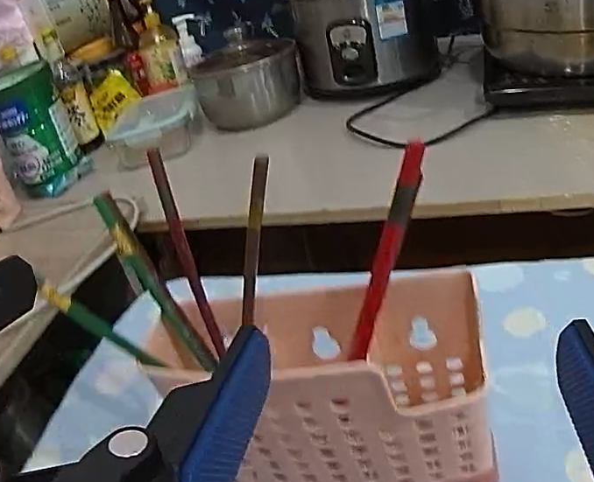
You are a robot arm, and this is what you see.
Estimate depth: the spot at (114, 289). 74 cm
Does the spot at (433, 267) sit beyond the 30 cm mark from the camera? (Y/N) Y
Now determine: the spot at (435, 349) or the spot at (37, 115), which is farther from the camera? the spot at (37, 115)
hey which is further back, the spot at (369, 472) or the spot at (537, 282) the spot at (537, 282)
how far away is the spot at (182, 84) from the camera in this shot 105 cm
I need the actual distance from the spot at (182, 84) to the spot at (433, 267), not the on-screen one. 66 cm
